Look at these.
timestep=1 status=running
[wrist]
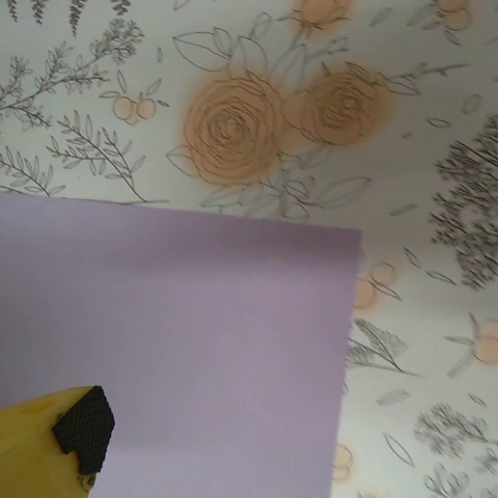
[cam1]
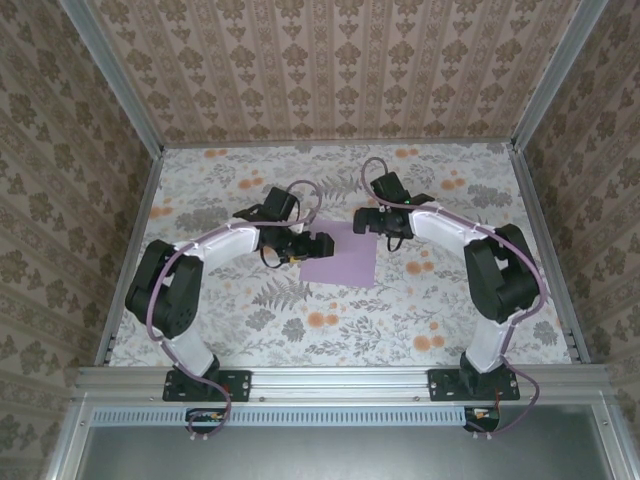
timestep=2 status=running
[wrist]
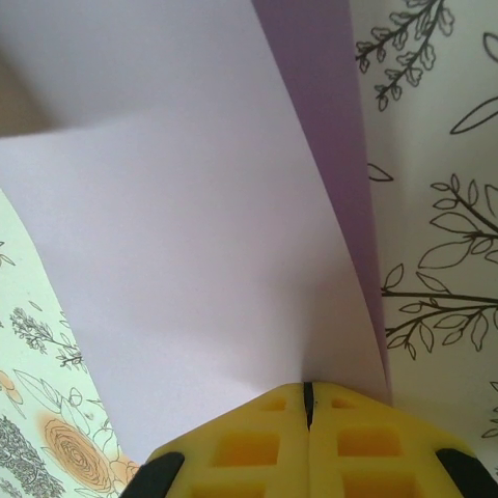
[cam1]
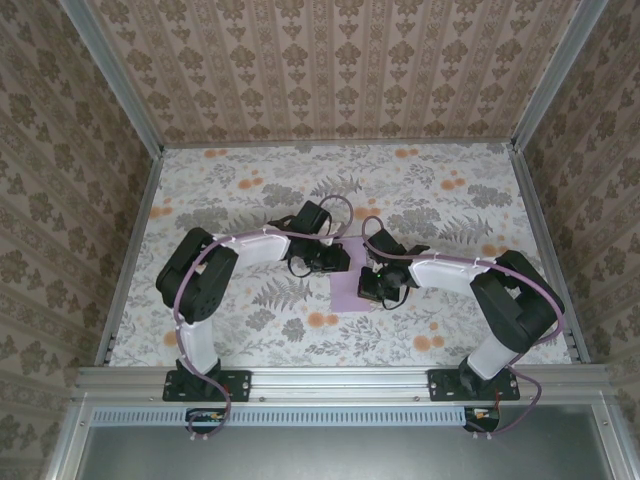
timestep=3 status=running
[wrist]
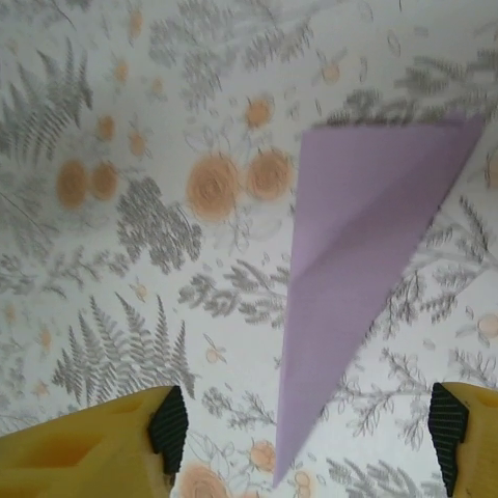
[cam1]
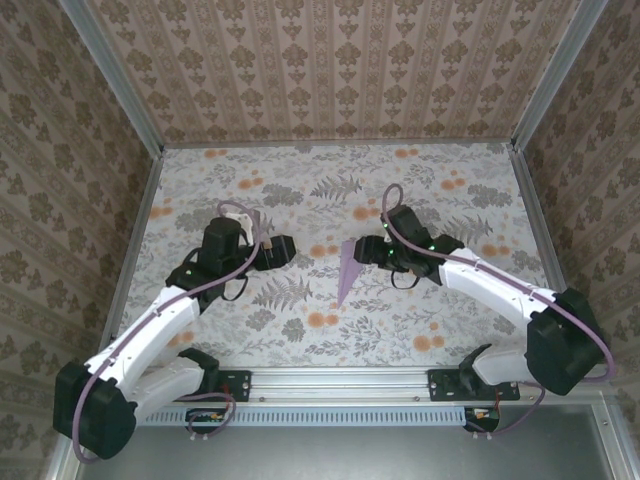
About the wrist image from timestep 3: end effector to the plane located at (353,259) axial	0.12 meters.
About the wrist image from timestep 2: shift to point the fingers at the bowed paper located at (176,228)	Left by 0.03 meters, up by 0.04 meters.
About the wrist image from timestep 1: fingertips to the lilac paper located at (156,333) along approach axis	0.06 meters.
